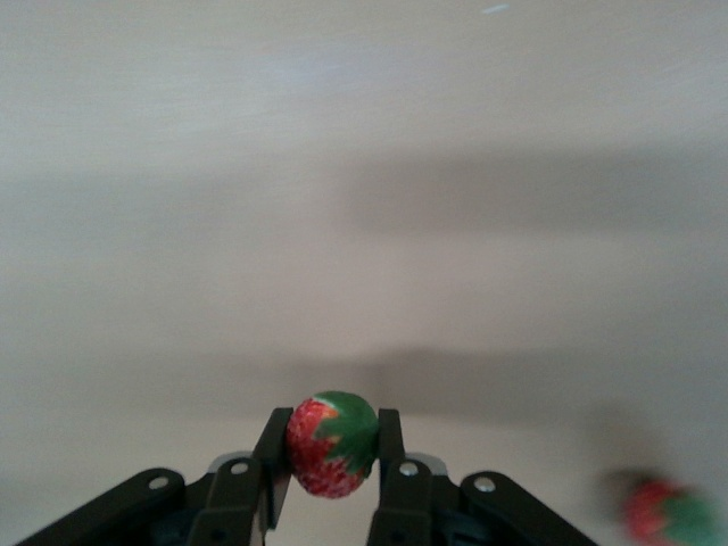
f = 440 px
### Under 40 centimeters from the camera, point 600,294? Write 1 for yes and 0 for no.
1

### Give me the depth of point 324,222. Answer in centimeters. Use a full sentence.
The estimated depth of point 324,222 from the camera is 18.1 centimeters.

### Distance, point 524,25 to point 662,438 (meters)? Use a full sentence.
The Euclidean distance from point 524,25 to point 662,438 measures 0.179 meters.

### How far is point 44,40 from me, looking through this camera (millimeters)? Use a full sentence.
The z-distance from the camera to point 44,40 is 174 millimeters.

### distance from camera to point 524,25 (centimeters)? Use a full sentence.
The estimated depth of point 524,25 from the camera is 15.1 centimeters.

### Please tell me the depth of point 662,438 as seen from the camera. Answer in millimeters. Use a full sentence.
The camera is separated from point 662,438 by 191 millimeters.

